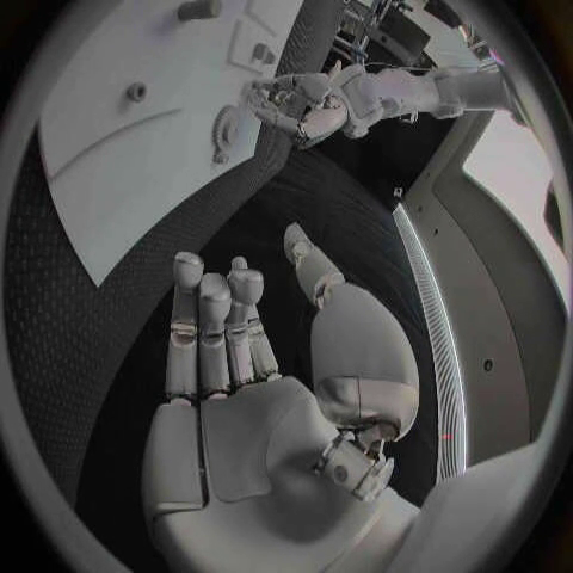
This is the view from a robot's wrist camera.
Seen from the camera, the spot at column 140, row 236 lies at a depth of 0.151 meters.
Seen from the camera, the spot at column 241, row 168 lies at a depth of 0.355 meters.
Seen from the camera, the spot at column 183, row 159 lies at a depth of 0.163 meters.
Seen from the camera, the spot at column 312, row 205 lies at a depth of 1.483 meters.
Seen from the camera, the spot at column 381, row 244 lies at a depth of 1.698 meters.
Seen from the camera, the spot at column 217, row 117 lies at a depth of 0.175 meters.
